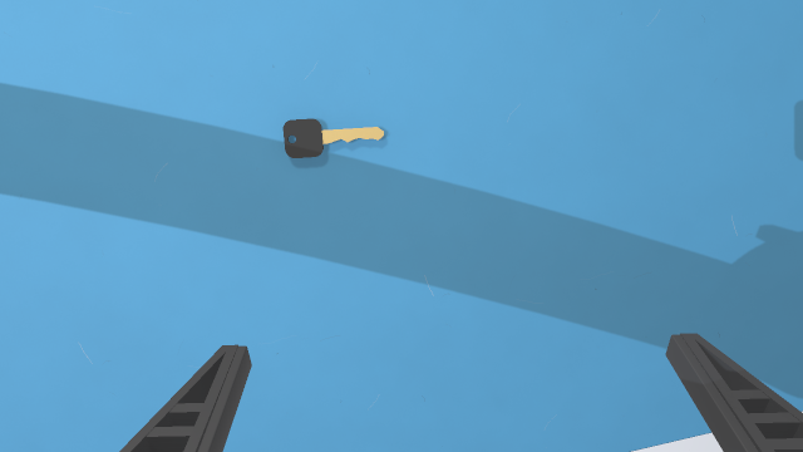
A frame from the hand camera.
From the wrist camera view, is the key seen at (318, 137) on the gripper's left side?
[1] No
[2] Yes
[2]
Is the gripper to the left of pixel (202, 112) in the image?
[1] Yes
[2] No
[2]
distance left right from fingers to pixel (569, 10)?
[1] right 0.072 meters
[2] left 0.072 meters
[1]
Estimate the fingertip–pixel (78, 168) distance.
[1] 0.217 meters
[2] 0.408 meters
[1]
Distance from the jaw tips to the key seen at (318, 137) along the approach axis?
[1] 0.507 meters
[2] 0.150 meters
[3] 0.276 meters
[2]
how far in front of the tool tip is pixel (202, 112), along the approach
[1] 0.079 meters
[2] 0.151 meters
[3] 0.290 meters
[2]
